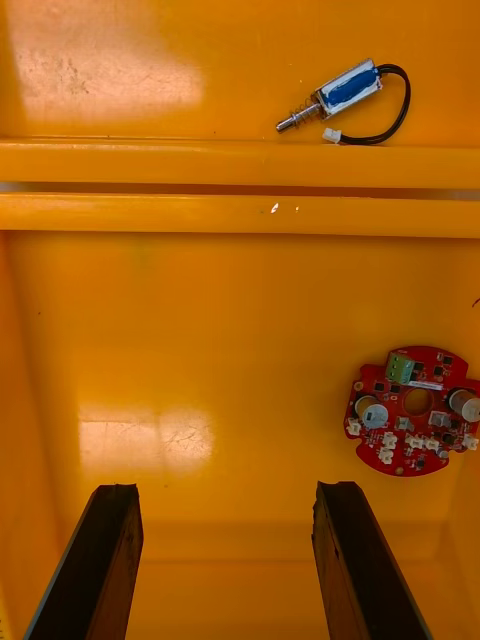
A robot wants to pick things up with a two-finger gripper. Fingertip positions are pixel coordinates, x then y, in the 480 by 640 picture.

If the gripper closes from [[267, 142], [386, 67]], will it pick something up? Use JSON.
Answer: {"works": true}

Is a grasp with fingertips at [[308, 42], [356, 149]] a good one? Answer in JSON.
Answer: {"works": true}

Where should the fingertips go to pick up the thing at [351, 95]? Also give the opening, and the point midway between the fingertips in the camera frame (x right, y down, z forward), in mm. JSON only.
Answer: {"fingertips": [[309, 66], [338, 137]], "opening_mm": 37, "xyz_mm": [48, -106, 199]}

